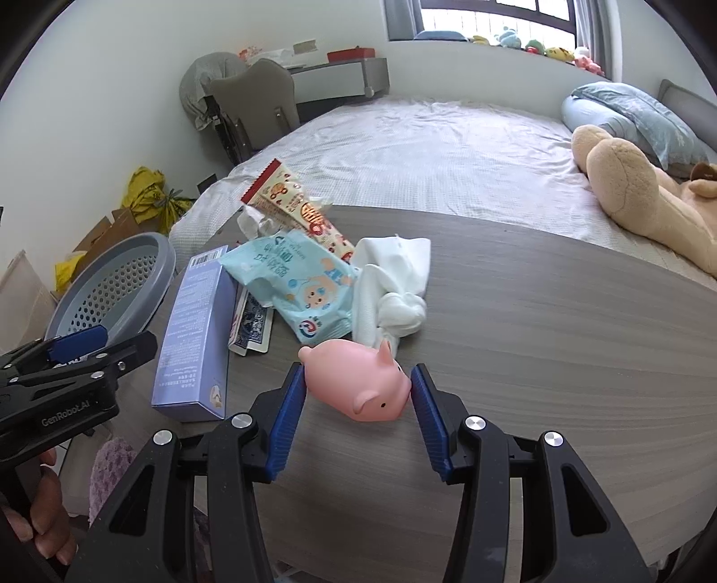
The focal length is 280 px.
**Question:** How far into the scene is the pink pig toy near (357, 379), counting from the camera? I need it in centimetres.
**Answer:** 10.5 centimetres.

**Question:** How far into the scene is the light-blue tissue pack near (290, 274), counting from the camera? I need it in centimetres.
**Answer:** 17.6 centimetres.

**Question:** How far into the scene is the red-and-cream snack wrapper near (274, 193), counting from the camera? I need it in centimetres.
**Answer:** 20.0 centimetres.

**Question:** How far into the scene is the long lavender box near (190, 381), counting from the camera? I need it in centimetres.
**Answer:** 13.8 centimetres.

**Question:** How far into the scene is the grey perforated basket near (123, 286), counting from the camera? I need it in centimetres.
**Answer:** 34.5 centimetres.

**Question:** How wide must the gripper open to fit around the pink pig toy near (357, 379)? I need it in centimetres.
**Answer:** That'd be about 4.4 centimetres.

